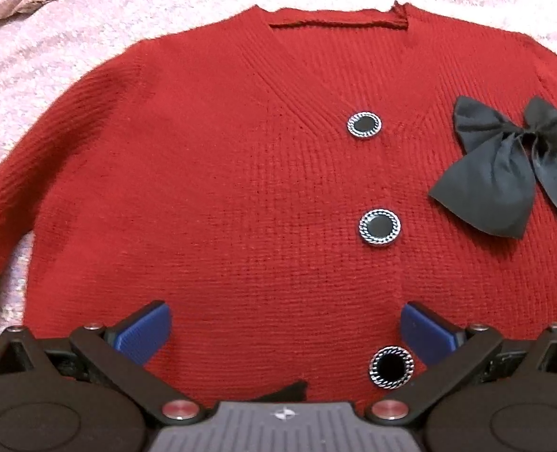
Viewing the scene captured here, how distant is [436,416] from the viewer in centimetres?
5.6

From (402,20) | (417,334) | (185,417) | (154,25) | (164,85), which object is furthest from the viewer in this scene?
(154,25)

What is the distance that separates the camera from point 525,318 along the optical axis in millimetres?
154

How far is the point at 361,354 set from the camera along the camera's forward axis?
0.518 feet

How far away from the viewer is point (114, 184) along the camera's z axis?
0.680 ft

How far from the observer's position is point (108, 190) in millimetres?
205

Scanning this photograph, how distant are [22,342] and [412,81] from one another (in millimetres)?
273

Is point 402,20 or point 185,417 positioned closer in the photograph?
point 185,417

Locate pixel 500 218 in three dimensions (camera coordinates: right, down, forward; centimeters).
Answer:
(12.5, -0.4, 17.2)

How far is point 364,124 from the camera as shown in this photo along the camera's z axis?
0.21 metres

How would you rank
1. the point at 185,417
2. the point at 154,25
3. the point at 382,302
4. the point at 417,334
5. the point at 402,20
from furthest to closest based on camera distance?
the point at 154,25, the point at 402,20, the point at 382,302, the point at 417,334, the point at 185,417

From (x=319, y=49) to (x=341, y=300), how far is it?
200 millimetres

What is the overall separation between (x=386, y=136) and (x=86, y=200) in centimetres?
19.5

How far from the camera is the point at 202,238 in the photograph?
0.19m

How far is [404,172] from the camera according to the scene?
19.8cm

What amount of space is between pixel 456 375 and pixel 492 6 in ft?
1.45

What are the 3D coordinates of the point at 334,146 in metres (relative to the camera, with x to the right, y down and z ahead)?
(0.034, -0.049, 0.210)

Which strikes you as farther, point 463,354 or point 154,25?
point 154,25

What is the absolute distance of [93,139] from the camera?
22.8 cm

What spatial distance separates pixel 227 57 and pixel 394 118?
0.14 m

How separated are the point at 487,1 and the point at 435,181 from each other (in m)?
0.33

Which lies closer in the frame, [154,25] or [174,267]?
[174,267]

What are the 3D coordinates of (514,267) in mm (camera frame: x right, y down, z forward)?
(131, 24, 166)
